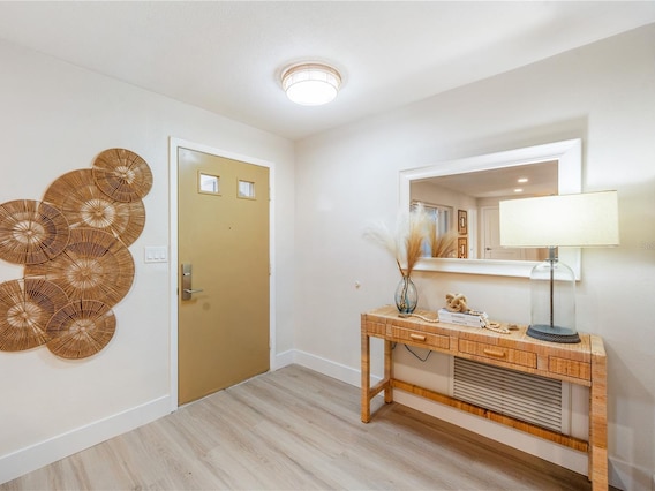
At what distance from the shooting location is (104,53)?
1.81m

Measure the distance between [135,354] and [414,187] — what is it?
95.8 inches

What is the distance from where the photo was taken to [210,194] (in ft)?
8.60

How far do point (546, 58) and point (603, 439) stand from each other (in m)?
2.11

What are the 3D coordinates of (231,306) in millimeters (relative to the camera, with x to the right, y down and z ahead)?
(-887, 555, 2794)

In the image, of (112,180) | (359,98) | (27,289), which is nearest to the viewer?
(27,289)

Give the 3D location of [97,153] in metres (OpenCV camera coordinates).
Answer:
(-1.53, -0.61, 1.99)

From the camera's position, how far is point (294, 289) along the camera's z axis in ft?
11.1

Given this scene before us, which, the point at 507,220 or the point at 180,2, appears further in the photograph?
the point at 507,220

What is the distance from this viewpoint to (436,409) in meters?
2.41

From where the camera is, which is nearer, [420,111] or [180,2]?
[180,2]

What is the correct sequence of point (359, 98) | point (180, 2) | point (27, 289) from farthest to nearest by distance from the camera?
point (359, 98)
point (27, 289)
point (180, 2)

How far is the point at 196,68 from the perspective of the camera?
1985 mm

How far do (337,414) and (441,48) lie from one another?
8.46ft

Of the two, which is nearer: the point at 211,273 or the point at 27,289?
the point at 27,289

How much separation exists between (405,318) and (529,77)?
1.75 metres

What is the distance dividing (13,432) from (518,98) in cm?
366

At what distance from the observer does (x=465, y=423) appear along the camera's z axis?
2.27 metres

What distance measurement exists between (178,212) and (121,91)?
909 mm

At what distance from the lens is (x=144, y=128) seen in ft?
7.32

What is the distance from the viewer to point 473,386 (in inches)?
87.3

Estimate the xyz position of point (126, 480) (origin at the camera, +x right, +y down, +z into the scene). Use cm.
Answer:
(-114, 132, 169)

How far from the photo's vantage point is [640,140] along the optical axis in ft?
5.65
